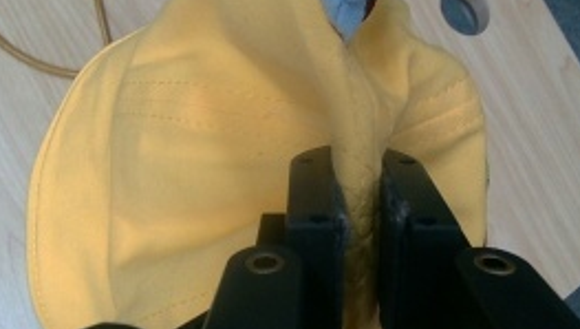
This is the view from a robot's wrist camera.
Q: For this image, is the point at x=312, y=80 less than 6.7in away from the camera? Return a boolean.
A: True
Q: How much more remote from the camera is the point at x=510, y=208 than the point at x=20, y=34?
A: 2.8in
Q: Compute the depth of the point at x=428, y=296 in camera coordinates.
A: 3.1in
